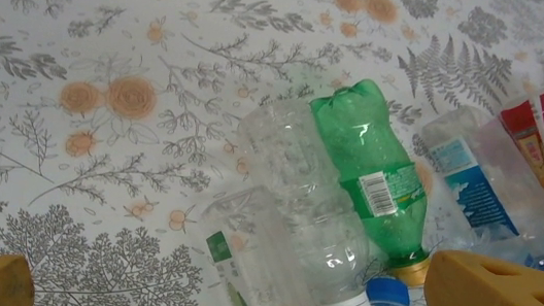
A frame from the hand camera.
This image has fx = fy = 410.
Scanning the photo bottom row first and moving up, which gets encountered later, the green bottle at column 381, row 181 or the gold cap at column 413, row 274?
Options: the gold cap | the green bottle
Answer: the green bottle
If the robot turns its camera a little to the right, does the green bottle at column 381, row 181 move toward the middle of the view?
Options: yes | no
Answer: yes
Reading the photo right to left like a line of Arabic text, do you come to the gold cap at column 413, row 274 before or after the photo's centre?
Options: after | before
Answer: before
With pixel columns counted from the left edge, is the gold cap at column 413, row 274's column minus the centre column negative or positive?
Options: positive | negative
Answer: positive
